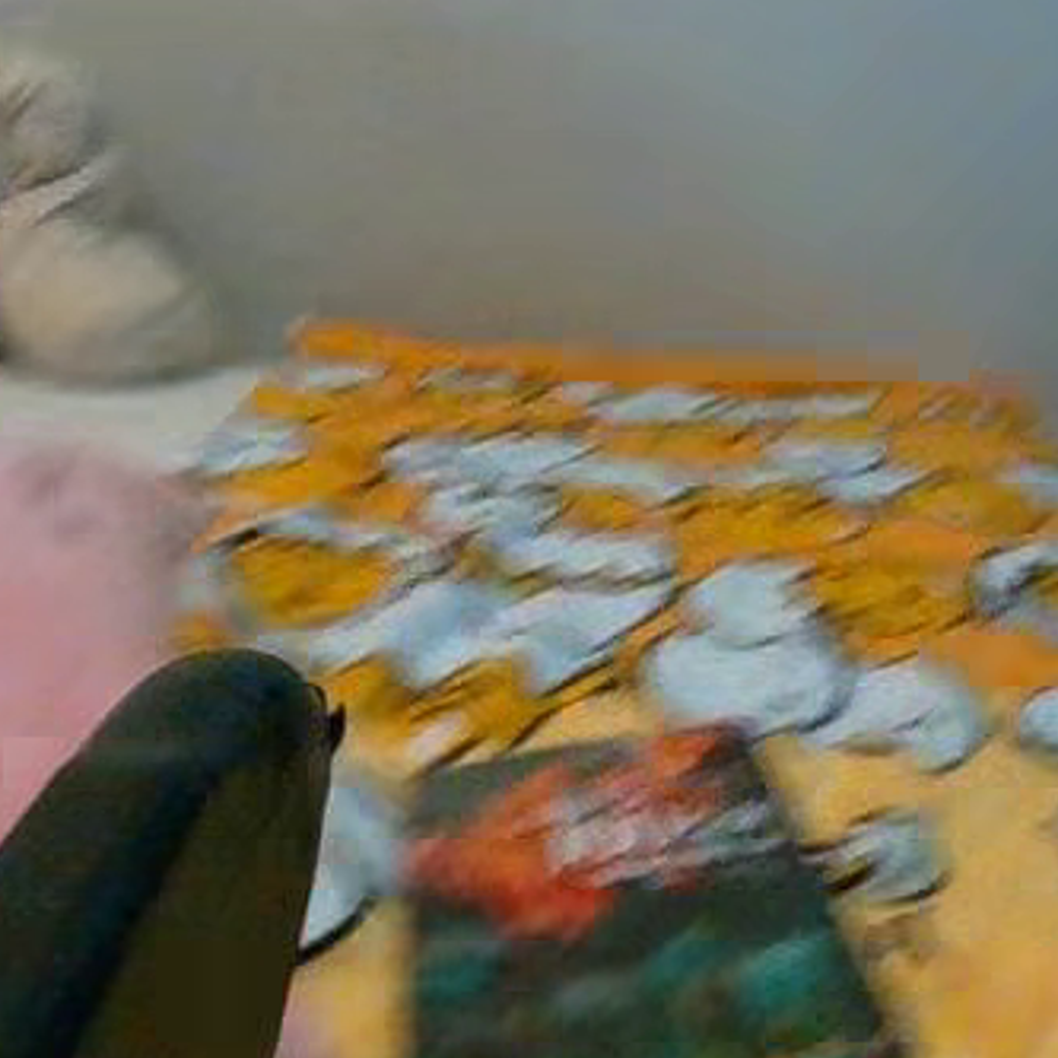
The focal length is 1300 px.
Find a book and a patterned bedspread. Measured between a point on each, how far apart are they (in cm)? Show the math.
Book: pixel (640, 989), depth ≈ 38.4 cm
Patterned bedspread: pixel (506, 544), depth ≈ 83.7 cm
Offset in the image plane ≈ 17.0 cm
Depth offset = 83.7 - 38.4 = 45.3 cm
Distance = √(offset in the image plane² + depth offset²) = √(17.0² + 45.3²) = 48.4 cm
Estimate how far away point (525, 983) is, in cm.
39.1
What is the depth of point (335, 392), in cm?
117.4
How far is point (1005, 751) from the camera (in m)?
0.60
